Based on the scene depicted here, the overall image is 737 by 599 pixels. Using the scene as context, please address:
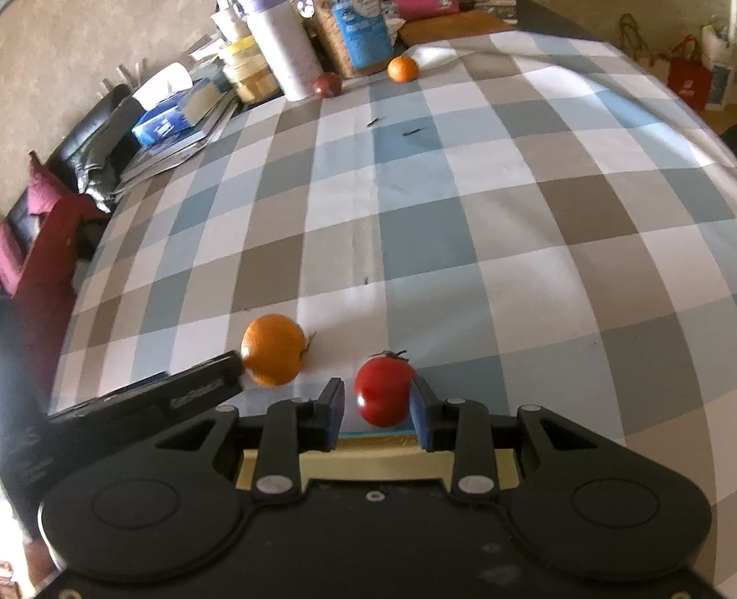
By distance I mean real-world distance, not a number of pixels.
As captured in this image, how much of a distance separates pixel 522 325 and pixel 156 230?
42.6 cm

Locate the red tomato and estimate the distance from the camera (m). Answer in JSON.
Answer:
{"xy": [385, 392], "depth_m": 0.167}

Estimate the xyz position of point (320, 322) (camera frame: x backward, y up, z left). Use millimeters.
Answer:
(-232, -14, 38)

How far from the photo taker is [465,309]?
207 millimetres

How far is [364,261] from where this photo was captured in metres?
0.246

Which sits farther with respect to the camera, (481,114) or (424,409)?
(481,114)

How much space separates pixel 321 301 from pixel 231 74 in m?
0.445

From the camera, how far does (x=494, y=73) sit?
33.3 cm

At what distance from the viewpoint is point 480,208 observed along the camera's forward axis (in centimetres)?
24.0

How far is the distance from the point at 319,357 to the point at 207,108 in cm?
53.2

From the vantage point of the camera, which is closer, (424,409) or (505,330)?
(424,409)

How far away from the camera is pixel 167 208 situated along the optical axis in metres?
0.390

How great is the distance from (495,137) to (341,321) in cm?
21.5

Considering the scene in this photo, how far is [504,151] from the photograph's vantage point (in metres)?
0.263

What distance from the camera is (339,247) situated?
259 mm

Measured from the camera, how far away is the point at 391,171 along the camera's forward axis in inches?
11.29

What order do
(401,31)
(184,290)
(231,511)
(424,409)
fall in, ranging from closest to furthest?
1. (231,511)
2. (424,409)
3. (184,290)
4. (401,31)

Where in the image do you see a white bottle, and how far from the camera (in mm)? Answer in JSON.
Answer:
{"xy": [286, 51], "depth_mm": 355}

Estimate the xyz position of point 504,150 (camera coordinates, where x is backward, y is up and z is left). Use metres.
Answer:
(-0.264, 0.132, -0.110)

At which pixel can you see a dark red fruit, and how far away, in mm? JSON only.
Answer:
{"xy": [327, 85], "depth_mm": 375}
